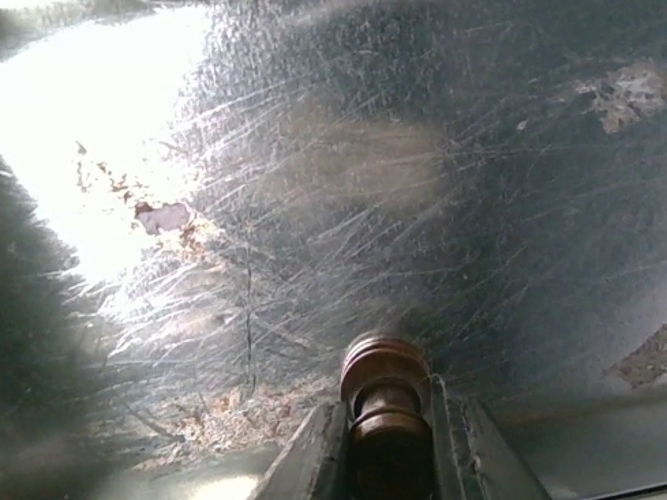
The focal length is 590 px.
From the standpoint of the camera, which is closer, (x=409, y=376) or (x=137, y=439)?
(x=409, y=376)

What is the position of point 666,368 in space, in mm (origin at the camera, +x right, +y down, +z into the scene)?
(66, 24, 110)

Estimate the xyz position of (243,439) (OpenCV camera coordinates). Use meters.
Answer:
(-0.017, 0.037, 0.119)

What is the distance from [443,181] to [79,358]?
0.250 ft

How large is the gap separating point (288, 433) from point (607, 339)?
65mm

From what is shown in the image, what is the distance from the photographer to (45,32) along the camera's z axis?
0.100 m

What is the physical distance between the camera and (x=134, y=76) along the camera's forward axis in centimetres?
10.1

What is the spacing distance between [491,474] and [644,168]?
67 millimetres

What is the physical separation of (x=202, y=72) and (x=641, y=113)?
3.04 inches

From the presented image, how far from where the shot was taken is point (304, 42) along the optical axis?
0.323 ft

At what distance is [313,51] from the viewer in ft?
0.324

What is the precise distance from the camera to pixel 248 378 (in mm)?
115

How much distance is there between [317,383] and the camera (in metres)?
0.115

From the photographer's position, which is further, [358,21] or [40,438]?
[40,438]

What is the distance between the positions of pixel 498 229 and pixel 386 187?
0.022 metres

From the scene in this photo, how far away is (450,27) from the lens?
97mm

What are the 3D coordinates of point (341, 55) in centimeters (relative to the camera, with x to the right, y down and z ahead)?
(0.2, -3.3, 9.9)

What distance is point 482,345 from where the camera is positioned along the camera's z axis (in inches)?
4.36

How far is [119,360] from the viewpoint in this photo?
11.6cm

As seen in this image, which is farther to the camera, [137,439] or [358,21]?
[137,439]

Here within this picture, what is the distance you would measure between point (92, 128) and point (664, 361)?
0.115 m
